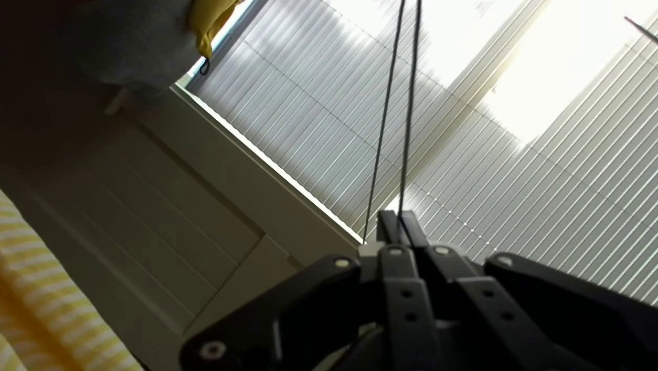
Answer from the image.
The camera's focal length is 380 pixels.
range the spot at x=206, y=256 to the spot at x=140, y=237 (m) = 0.169
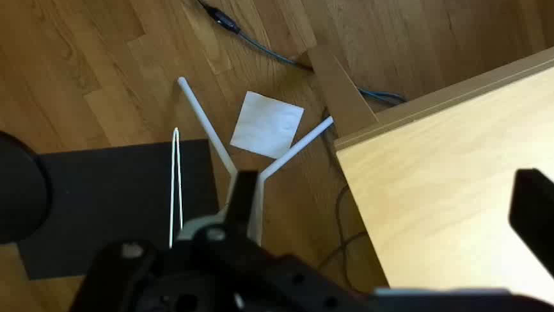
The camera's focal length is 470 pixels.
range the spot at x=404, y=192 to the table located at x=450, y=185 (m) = 0.054
